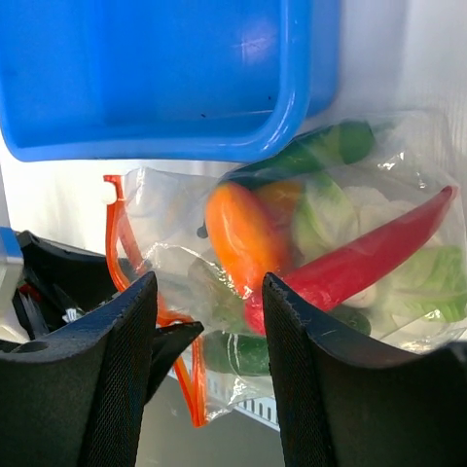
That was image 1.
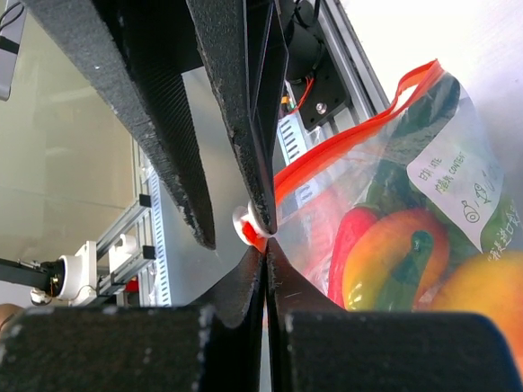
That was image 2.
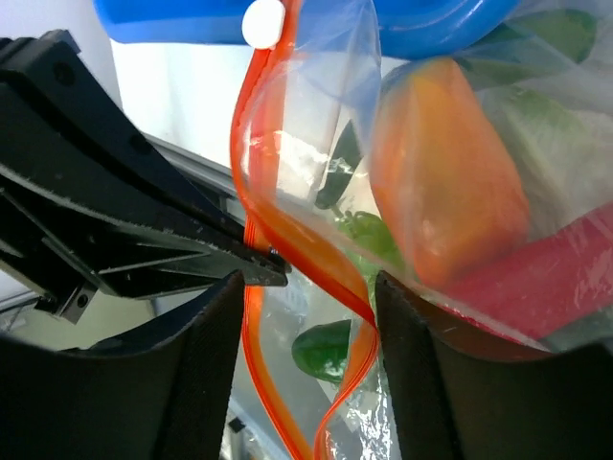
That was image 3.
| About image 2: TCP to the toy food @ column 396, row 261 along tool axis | 0.029 m |
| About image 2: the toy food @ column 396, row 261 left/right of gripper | Right |
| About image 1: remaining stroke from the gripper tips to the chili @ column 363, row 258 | 0.037 m |
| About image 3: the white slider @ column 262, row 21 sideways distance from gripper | 0.012 m to the left |
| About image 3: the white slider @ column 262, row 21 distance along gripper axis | 0.057 m |
